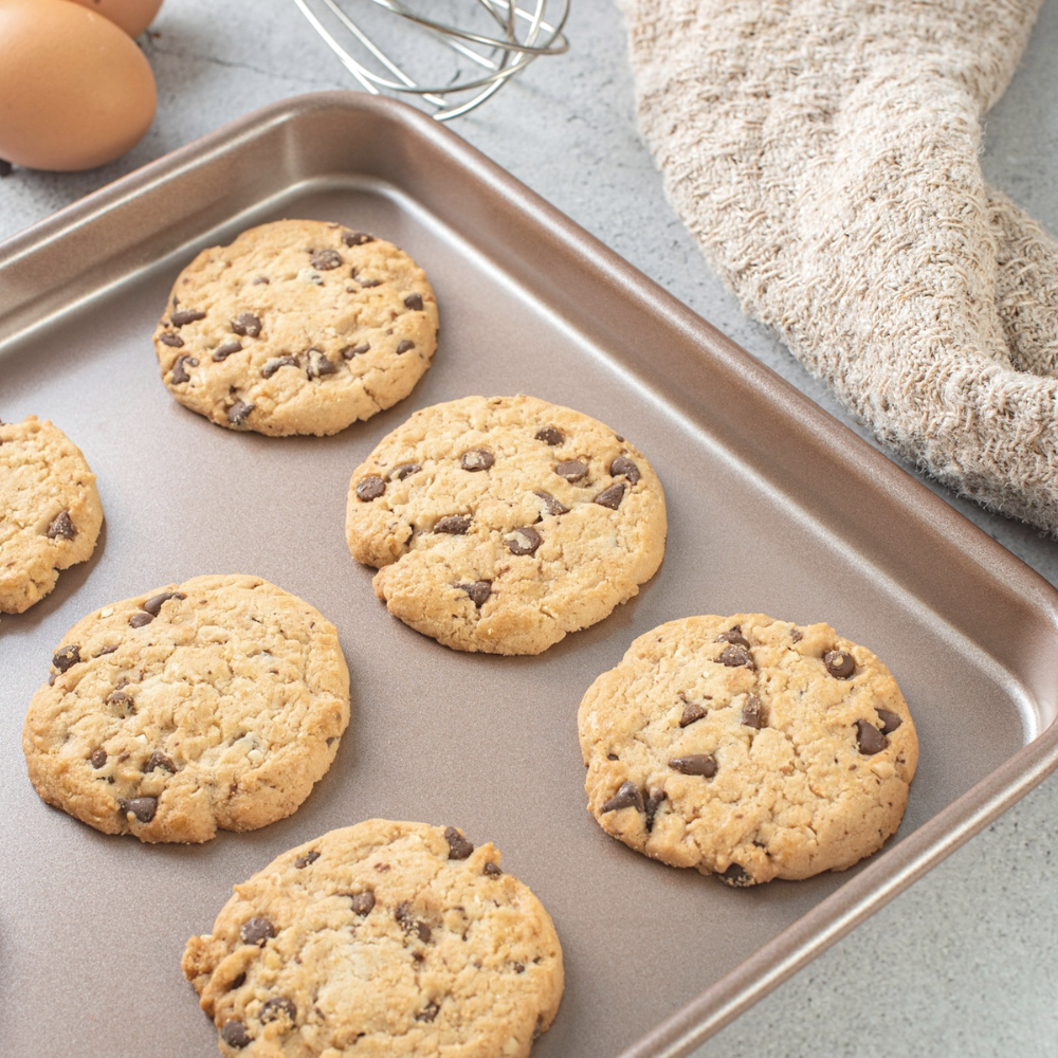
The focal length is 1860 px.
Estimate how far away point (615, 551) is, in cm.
43.0
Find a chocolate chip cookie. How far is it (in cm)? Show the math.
Position in the image: (749, 747)
Edge pixels: (581, 734), (917, 760)
Span in pixels = √((917 - 581)² + (760 - 734)²) = 337 px
Physical span ≈ 7.2 cm
Depth = focal length × physical span / span in pixels = 1860 × 7.2 / 337 = 39.7 cm
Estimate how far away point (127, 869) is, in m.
0.397
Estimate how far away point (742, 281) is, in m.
0.480
